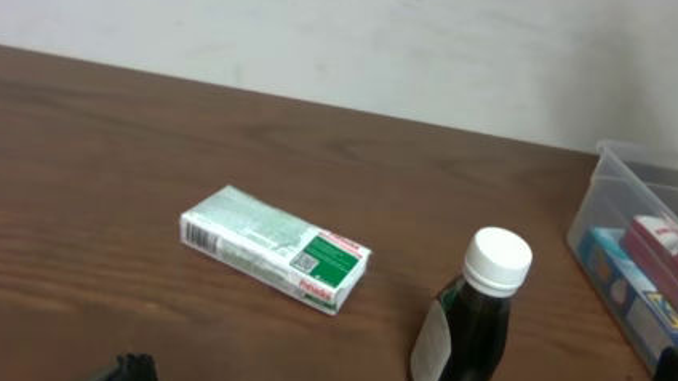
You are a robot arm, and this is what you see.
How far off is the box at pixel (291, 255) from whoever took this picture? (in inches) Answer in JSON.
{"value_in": 13.2}

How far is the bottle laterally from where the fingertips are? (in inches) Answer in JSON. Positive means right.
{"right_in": 1.4}

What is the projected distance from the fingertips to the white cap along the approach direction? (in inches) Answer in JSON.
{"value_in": 5.3}

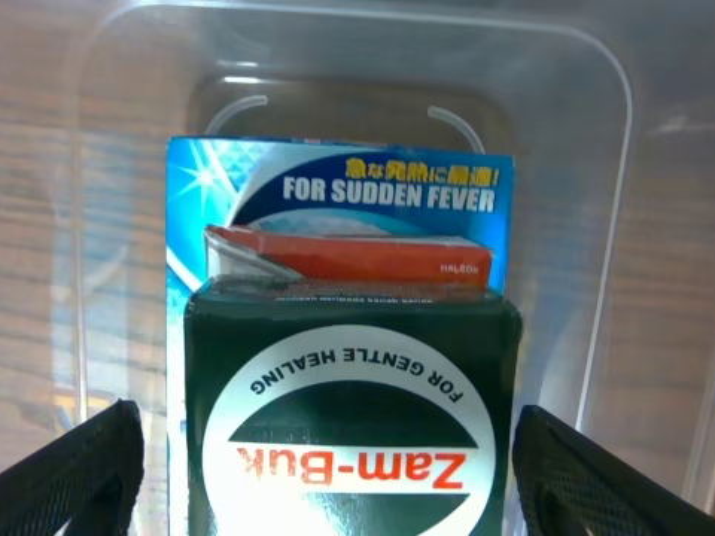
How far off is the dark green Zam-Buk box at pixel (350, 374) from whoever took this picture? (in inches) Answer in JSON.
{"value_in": 3.6}

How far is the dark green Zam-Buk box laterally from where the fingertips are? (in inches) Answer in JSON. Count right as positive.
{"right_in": 0.2}

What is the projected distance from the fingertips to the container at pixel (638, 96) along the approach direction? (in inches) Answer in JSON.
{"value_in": 4.1}

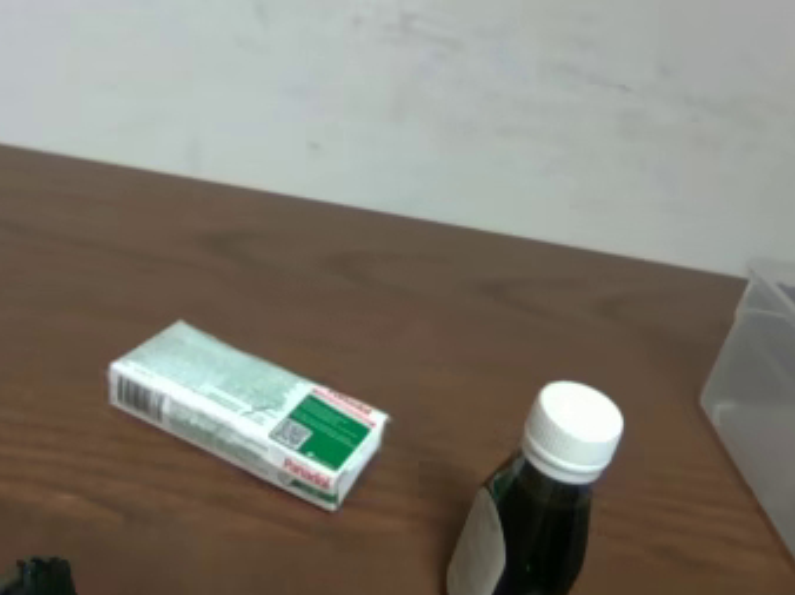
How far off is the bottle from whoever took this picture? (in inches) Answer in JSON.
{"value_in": 10.3}

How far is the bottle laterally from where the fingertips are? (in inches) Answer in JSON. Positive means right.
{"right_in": 1.3}

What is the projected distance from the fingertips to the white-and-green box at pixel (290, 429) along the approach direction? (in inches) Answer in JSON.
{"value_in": 8.2}

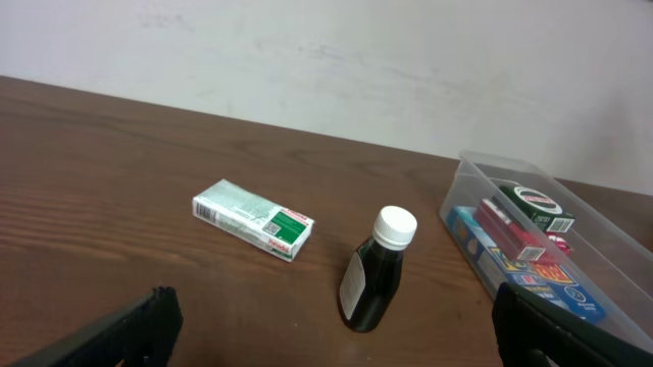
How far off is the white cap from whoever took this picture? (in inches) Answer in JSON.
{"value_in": 9.5}

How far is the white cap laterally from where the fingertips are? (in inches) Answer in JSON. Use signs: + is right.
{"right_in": 1.9}

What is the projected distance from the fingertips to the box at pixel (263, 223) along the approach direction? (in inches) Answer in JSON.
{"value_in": 8.3}

